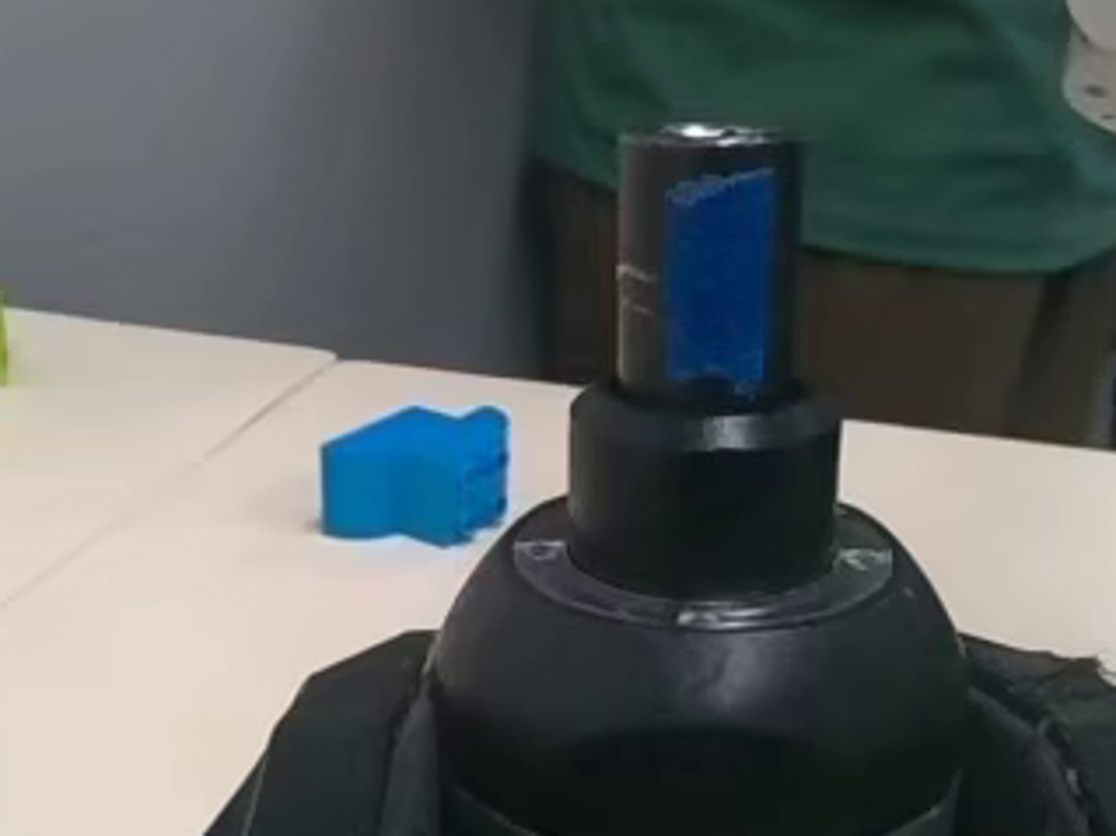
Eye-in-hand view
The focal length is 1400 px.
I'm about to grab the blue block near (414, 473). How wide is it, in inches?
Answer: 2.4 inches.
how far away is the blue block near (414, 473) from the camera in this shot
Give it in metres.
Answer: 0.454 metres.
